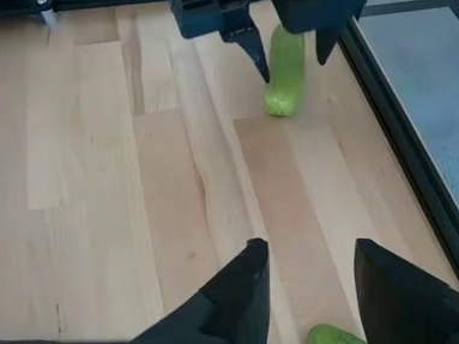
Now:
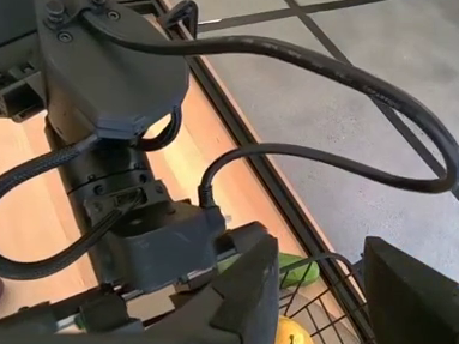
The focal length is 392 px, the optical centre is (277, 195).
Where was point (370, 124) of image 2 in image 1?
out of view
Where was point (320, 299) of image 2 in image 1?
out of view
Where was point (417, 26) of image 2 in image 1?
out of view
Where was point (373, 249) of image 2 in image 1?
on the gripper
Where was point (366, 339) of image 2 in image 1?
out of view
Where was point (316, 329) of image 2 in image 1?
out of view
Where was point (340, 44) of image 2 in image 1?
out of view
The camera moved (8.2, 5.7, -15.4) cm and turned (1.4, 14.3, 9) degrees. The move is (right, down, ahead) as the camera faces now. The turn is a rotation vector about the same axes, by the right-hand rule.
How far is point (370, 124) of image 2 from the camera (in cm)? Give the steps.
In image 1: out of view, so can't triangulate
Depth ≈ 181.8 cm
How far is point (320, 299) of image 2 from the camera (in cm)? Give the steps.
In image 1: out of view, so can't triangulate
Depth ≈ 45.3 cm
